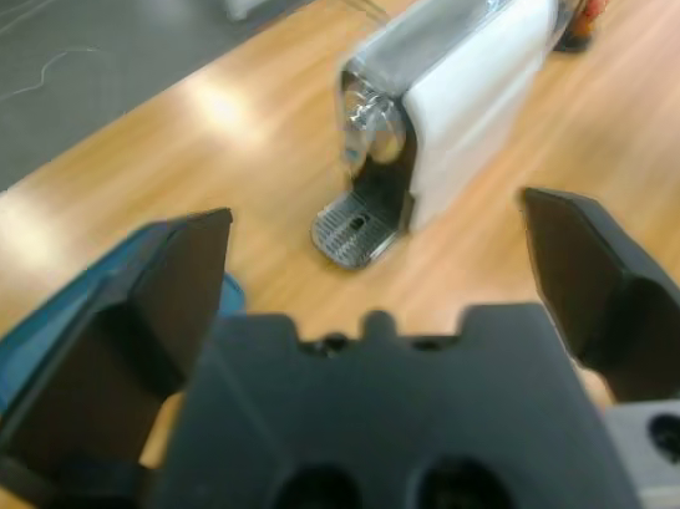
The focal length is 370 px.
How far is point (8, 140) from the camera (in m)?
1.424
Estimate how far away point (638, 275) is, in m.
0.071
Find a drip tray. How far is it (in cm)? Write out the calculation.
Pixel: (348, 232)
Opposite edges: (325, 208), (377, 257)
Size in the image = sqrt((377 - 325)^2 + (257 - 208)^2) = 71 px
Actual size ≈ 8.4 cm
Distance = focal length * actual size / size in the image = 370 * 8.4 / 71 = 43.8 cm
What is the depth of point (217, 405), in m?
0.047
